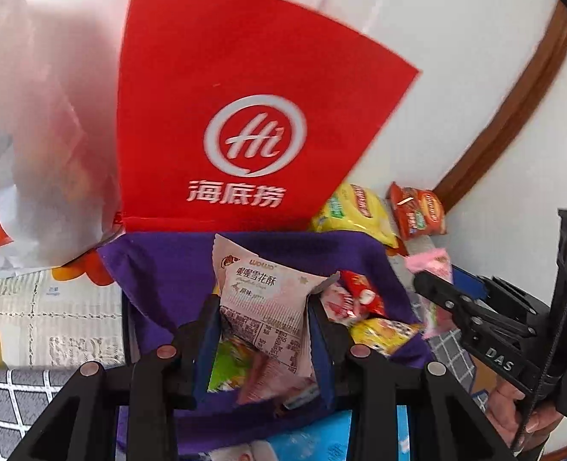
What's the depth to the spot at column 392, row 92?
Approximately 19.5cm.
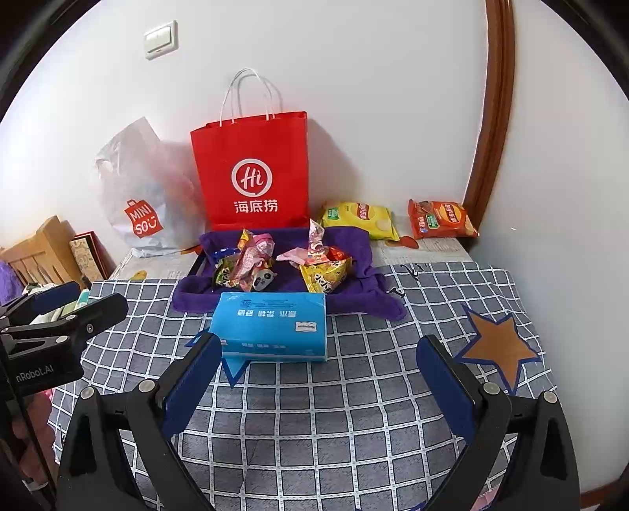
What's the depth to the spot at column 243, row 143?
Approximately 39.4cm.
